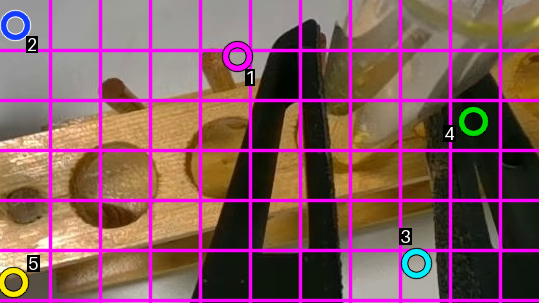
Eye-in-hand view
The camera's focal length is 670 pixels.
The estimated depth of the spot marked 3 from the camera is 25 centimeters.
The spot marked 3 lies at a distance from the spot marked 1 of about 11 centimeters.
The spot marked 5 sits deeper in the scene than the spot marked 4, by 16 centimeters.
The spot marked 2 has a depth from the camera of 29 centimeters.
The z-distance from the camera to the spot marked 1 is 28 centimeters.
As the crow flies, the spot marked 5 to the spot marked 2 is 11 centimeters.
